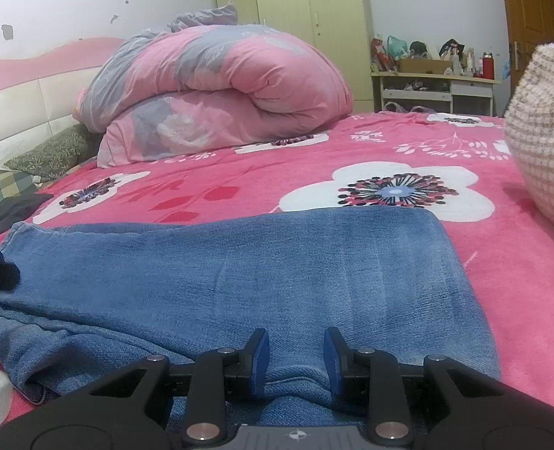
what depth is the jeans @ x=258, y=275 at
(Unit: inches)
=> 7.8
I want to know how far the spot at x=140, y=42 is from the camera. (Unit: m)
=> 0.844
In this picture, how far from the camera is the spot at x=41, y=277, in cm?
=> 22.6
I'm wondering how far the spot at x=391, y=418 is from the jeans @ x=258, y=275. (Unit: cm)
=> 14.8
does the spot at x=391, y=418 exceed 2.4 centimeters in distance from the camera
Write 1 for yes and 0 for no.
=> 1
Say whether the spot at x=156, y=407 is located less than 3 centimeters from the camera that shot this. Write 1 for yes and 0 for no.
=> 0
